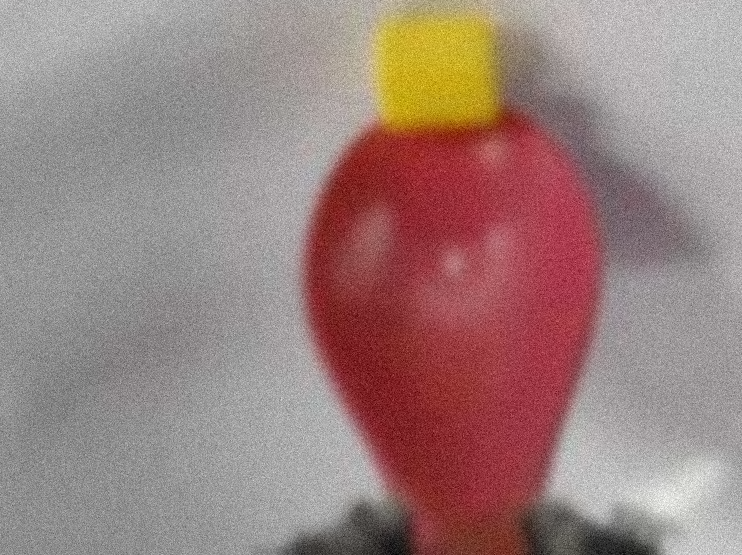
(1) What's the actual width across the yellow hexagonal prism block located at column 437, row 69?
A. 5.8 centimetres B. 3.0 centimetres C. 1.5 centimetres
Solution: C.
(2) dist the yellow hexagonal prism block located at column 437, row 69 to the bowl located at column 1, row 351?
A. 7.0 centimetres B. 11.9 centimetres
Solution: A.
